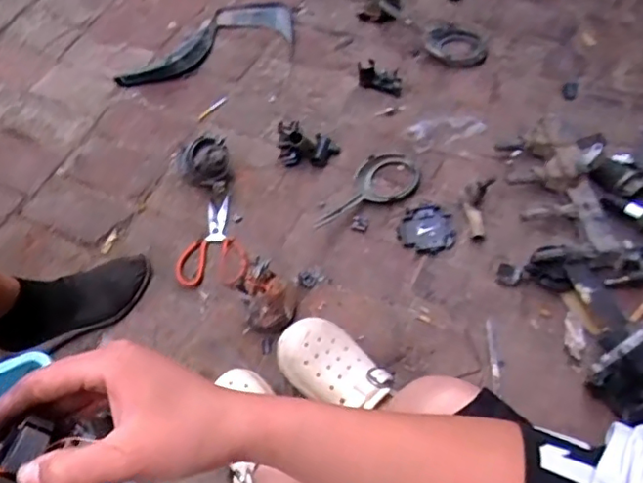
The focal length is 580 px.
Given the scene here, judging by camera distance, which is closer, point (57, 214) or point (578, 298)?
point (578, 298)

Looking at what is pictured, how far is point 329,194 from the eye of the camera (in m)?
1.071

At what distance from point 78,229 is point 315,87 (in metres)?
0.550

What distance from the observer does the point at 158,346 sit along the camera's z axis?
3.246 feet

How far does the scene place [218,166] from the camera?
3.454 feet

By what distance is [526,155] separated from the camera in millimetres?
1078

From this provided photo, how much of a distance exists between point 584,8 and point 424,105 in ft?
1.427

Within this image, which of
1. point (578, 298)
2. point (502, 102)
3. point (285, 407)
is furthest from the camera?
point (502, 102)

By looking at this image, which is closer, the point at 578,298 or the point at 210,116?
the point at 578,298

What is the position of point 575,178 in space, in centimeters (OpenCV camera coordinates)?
(44.2, -11.0, 100.8)

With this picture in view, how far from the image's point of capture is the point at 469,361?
0.916m

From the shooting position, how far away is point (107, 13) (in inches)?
54.56

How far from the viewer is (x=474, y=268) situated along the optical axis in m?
1.007

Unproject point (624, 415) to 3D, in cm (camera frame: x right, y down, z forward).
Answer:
(43.8, 25.1, 83.6)

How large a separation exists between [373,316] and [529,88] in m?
0.591

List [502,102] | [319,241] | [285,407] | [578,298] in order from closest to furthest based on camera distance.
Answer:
1. [285,407]
2. [578,298]
3. [319,241]
4. [502,102]

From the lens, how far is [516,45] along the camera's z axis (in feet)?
4.123

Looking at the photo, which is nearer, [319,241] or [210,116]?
[319,241]

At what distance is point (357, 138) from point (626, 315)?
1.825 ft

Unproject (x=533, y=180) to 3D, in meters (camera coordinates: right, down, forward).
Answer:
(0.376, -0.109, 1.030)

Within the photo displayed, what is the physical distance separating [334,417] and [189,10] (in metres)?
1.322

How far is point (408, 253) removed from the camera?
101.9 centimetres

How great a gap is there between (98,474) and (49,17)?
1.449 meters
